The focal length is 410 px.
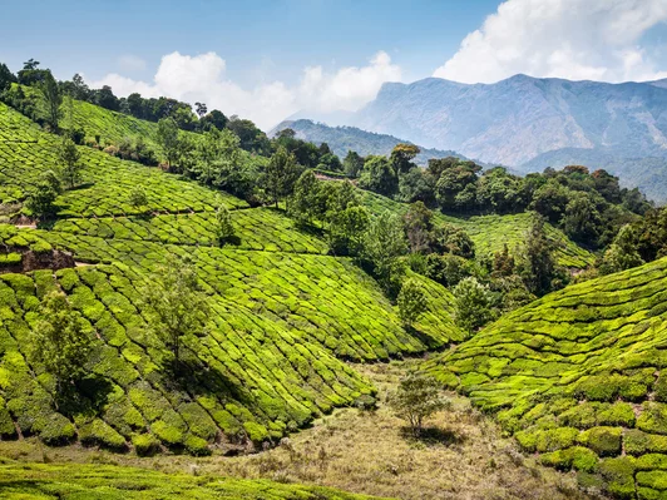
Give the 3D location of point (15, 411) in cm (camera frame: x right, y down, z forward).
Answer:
(-2662, 1356, 3392)

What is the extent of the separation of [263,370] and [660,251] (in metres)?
77.4

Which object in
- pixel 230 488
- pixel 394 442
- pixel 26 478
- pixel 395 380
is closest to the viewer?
pixel 26 478

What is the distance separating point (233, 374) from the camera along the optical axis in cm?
4840

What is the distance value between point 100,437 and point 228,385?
14.1 m

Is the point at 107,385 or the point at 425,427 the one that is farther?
the point at 425,427

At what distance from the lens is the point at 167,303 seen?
141 ft

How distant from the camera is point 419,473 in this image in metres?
36.1

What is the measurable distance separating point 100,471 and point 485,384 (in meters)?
47.2

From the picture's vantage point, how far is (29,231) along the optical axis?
63355 millimetres

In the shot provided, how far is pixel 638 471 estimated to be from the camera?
3264 cm

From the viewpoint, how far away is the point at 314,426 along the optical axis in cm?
4773

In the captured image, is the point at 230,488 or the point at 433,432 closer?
the point at 230,488

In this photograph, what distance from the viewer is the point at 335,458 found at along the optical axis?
129 ft

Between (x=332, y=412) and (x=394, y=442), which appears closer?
(x=394, y=442)

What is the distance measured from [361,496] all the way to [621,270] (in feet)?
243

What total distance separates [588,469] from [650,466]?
4.23 m

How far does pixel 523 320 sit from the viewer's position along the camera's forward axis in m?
66.9

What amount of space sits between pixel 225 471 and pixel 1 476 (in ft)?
53.1

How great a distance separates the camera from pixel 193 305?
44369 mm

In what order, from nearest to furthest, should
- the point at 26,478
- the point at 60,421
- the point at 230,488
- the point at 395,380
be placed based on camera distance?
the point at 26,478
the point at 230,488
the point at 60,421
the point at 395,380

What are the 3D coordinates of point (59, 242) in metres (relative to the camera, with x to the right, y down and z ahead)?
(-50.15, -1.32, 74.31)

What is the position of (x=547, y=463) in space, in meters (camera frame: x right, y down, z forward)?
(19.02, 19.03, 37.04)
